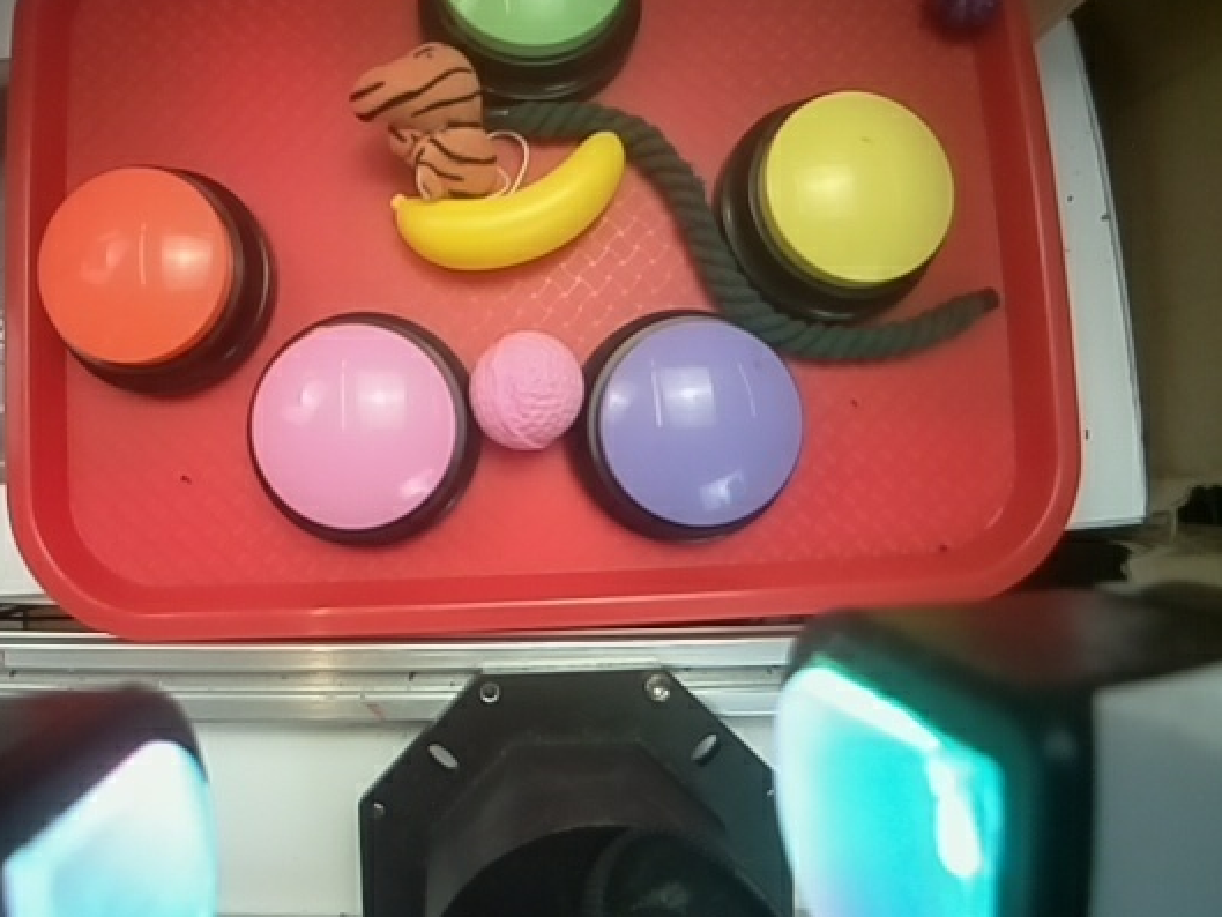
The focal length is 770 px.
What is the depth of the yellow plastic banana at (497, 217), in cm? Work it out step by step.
Actual size ≈ 8.1 cm
Endpoints: (410, 245), (619, 179)
Size in the image = √((619 - 410)² + (245 - 179)²) = 219 px
Depth = focal length × actual size / size in the image = 770 × 8.1 / 219 = 28.5 cm
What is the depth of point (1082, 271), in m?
0.30
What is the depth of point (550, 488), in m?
0.29
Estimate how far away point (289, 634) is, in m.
0.28
